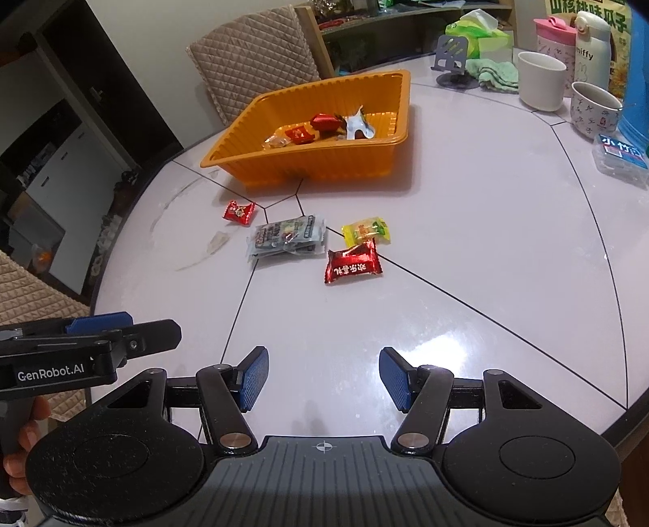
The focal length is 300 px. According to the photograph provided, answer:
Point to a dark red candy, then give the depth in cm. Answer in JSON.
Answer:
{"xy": [351, 265], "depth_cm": 28.1}

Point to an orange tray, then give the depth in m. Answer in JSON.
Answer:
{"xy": [250, 162], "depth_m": 0.368}

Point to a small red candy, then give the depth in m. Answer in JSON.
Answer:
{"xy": [239, 211], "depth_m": 0.373}

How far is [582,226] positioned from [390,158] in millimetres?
235

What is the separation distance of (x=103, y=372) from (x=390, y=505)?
12.5 cm

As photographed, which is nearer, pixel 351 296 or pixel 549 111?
pixel 351 296

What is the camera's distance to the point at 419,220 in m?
0.301

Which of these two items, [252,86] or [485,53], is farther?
[252,86]

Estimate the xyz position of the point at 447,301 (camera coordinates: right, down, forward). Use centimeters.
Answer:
(10.7, 1.9, 24.7)

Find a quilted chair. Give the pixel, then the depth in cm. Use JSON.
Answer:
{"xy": [250, 57], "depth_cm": 90.6}

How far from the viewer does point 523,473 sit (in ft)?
0.132

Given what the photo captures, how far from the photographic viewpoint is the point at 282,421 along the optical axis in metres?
0.235

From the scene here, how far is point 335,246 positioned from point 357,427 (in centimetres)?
18.1

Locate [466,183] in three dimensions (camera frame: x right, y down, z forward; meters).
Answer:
(0.163, -0.112, 0.309)

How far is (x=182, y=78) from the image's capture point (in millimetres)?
1058

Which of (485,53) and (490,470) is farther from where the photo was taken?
(485,53)

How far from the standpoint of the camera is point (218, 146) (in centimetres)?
39.5

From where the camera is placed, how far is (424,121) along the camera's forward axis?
39.4cm

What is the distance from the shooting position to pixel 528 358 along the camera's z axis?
0.198 meters

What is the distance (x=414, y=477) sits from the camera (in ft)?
0.151

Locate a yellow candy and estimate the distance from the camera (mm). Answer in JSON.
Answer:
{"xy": [366, 231], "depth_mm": 296}

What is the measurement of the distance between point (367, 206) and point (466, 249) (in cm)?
12.2

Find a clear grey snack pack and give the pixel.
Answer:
(288, 240)
